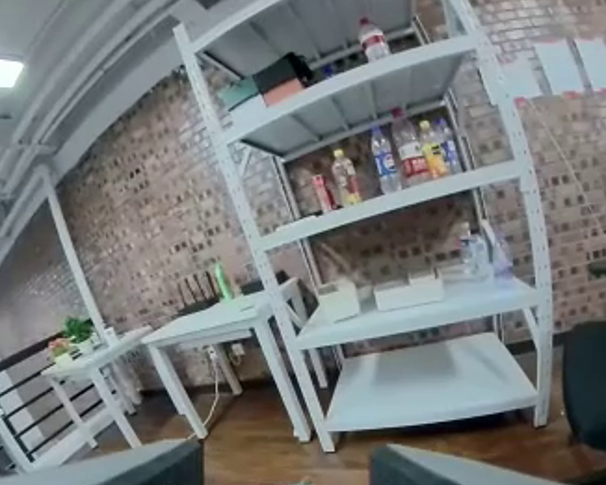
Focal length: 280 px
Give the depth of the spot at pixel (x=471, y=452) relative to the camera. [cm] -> 81.7 cm.
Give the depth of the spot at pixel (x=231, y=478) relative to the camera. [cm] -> 101.5 cm.
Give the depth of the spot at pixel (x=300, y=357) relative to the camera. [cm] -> 104.4 cm.
